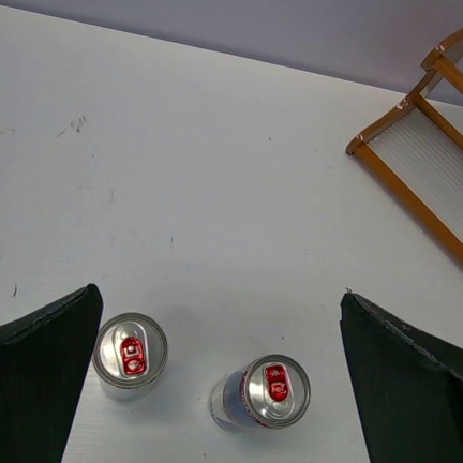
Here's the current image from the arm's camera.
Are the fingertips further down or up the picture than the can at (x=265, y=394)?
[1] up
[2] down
1
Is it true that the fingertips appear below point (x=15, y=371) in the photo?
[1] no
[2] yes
1
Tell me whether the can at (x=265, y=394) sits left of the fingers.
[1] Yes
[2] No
2
